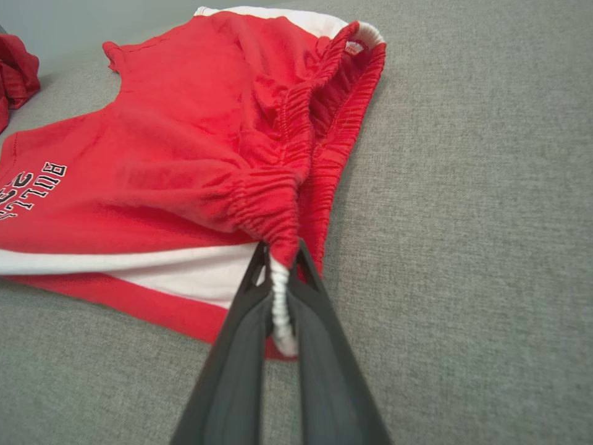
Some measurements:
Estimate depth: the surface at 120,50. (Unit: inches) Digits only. 11.2
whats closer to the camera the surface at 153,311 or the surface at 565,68 surface at 153,311
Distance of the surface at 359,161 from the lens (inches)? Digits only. 6.2
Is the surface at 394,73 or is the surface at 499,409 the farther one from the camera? surface at 394,73
